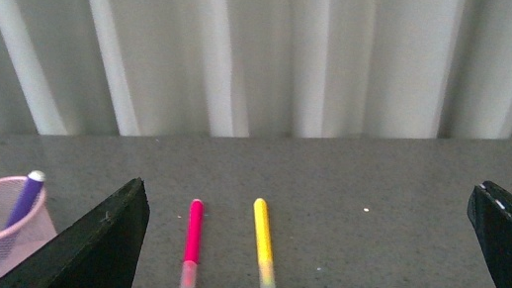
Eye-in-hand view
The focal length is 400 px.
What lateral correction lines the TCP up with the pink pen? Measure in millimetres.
Probably 99mm left.
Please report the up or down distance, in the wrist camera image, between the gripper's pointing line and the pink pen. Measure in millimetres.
Jog 307mm down.
